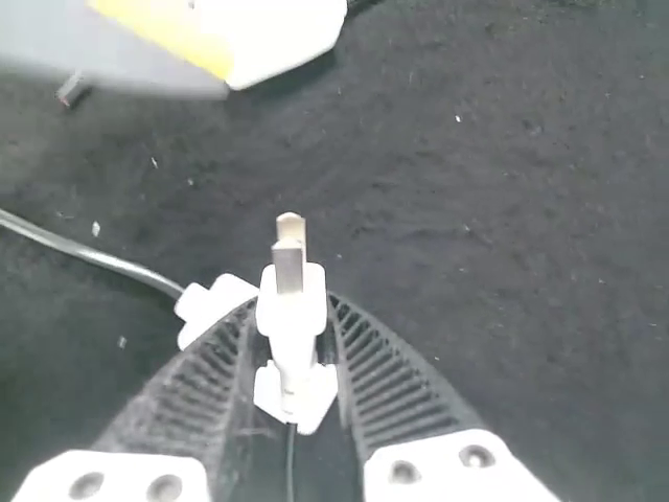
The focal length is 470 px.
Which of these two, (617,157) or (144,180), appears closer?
(144,180)

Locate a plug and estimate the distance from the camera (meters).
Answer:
[291,276], 0.106 meters

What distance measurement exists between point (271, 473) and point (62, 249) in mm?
100

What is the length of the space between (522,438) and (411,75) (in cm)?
14.3

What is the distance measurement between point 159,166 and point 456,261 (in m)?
0.113

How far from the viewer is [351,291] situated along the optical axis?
0.556ft

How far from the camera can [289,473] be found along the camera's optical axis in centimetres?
15.3

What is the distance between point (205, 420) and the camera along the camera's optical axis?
0.084m

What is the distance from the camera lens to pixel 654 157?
20.2 centimetres

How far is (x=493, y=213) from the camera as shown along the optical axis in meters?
0.185

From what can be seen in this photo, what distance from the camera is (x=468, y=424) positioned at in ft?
0.276

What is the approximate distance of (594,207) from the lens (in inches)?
7.58

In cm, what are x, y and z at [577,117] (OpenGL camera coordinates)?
(10.5, 5.3, -20.0)

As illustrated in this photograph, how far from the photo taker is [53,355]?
0.151 metres

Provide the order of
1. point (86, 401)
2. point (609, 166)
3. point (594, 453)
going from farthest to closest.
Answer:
point (609, 166), point (594, 453), point (86, 401)

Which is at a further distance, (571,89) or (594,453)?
(571,89)

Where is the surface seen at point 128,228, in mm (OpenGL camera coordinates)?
(-68, 5, -163)
